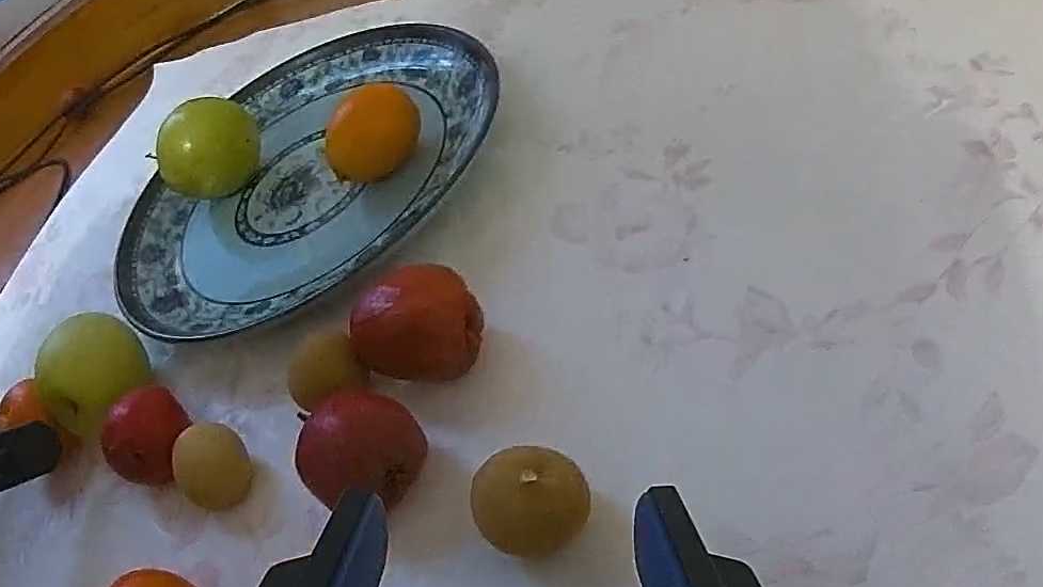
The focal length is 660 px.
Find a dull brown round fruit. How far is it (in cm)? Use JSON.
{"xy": [526, 492], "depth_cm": 13.2}
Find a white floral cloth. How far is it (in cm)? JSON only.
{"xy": [859, 241], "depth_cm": 16.1}
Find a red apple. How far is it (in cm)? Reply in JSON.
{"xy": [141, 425], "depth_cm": 17.4}
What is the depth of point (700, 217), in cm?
18.4
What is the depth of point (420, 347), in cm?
16.4
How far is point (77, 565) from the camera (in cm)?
18.0
